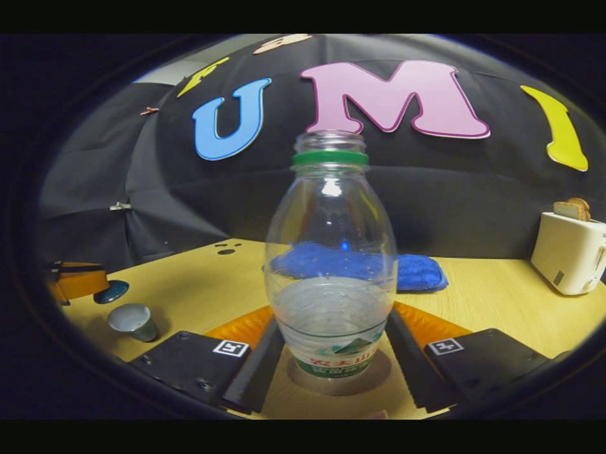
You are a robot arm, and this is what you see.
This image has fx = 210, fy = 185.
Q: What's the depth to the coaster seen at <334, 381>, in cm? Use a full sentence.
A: The camera sees the coaster seen at <334, 381> at a depth of 10.3 cm.
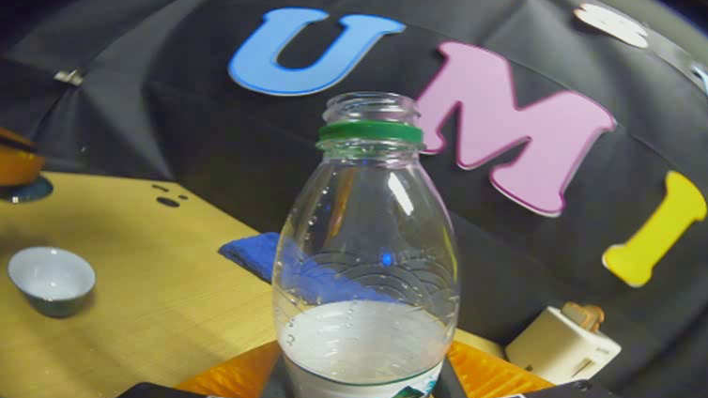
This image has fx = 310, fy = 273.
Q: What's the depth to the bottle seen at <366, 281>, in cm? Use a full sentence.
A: The camera sees the bottle seen at <366, 281> at a depth of 8.7 cm.
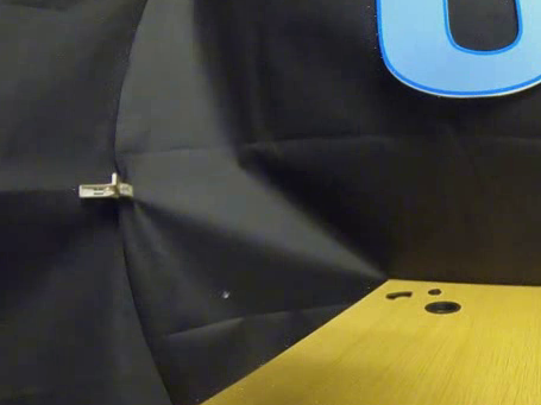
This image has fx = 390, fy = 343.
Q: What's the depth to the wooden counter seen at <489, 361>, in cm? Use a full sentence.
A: The camera sees the wooden counter seen at <489, 361> at a depth of 30.5 cm.
